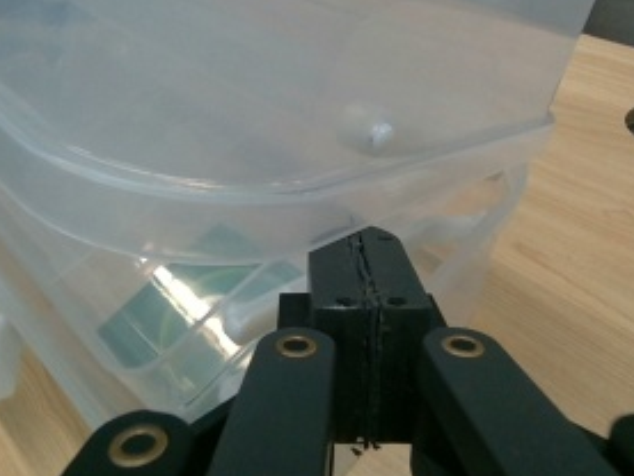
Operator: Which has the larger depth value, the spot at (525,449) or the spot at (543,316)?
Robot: The spot at (543,316).
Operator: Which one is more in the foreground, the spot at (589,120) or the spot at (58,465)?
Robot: The spot at (58,465).
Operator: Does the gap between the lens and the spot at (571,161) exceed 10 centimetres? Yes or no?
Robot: Yes.
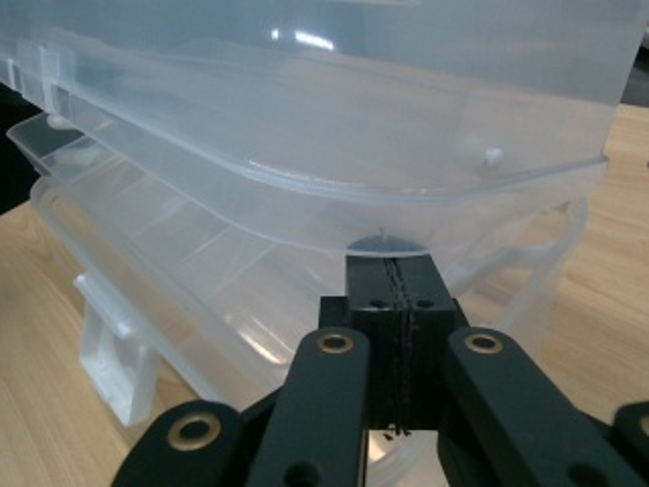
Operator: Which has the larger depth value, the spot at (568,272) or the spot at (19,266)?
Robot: The spot at (19,266).
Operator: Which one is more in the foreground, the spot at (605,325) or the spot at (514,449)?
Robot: The spot at (514,449).
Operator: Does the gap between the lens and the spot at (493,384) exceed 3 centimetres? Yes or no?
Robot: Yes.
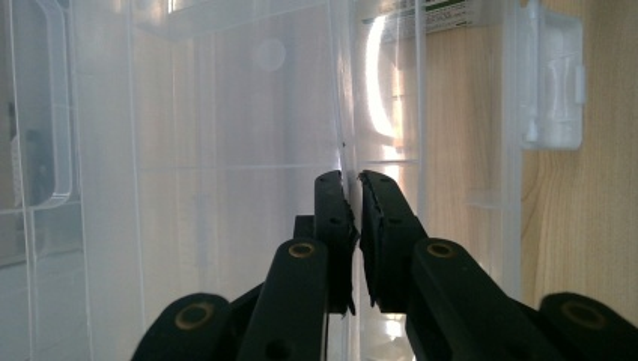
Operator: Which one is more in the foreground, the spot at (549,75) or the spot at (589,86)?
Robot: The spot at (549,75).
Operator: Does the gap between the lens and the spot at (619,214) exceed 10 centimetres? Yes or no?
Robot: Yes.
